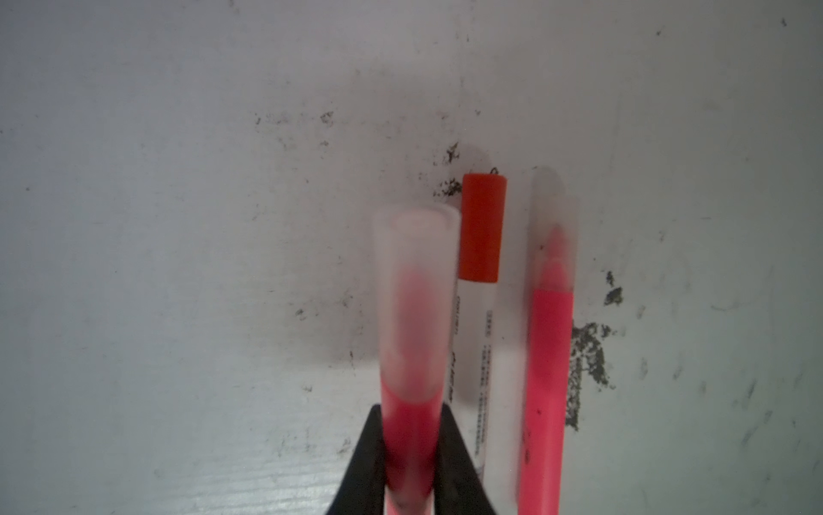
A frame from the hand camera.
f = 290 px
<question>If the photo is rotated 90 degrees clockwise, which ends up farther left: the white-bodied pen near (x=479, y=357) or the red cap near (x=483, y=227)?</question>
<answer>the white-bodied pen</answer>
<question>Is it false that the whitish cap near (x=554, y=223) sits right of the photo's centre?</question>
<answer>no</answer>
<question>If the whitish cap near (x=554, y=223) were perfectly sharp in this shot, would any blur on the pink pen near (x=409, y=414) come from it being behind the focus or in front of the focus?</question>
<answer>in front of the focus</answer>
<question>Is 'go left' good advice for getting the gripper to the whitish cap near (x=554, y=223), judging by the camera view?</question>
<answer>no</answer>
